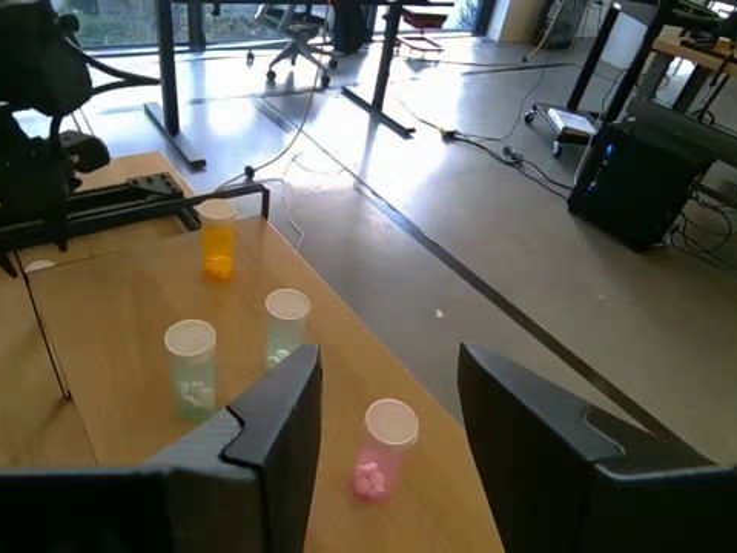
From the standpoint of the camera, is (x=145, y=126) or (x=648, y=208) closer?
(x=648, y=208)

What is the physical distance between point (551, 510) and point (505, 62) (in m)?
4.911

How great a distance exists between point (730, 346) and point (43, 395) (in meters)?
2.336

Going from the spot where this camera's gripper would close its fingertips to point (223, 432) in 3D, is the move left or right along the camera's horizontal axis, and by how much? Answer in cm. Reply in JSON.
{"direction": "left", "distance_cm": 2.6}

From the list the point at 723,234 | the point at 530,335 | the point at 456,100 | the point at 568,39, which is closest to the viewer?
the point at 530,335

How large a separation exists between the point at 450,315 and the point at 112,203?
1369 mm

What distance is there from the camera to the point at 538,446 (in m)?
0.072

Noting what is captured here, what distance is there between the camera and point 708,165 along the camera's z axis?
7.180 ft

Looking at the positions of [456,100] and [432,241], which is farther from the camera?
[456,100]

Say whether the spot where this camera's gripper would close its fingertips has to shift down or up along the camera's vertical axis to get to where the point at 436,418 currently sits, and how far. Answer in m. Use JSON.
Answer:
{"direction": "down", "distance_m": 0.073}

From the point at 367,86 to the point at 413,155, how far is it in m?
0.939

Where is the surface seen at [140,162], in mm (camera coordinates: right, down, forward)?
(-351, -176, 752)

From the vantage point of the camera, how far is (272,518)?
6.3cm

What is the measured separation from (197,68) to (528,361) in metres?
2.791

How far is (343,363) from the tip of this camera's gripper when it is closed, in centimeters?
24.0

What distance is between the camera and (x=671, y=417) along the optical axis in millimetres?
1657

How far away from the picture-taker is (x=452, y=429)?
1.049 feet

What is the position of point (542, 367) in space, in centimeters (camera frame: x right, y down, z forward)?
(59.5, 31.3, 172.2)

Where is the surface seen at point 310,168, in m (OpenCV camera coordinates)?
(-0.290, -0.543, 2.489)

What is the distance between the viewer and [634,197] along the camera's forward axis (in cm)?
236.4

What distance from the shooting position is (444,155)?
2838mm

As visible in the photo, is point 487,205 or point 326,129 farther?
point 326,129

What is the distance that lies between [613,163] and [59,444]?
252.4cm

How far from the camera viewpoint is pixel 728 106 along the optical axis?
297.8cm

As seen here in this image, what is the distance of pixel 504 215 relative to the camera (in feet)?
8.041

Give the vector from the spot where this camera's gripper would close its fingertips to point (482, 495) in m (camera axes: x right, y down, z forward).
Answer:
(0.059, 0.108, 0.179)

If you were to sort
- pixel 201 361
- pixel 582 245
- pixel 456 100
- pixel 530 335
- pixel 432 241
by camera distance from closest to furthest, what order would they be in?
pixel 201 361
pixel 530 335
pixel 432 241
pixel 582 245
pixel 456 100
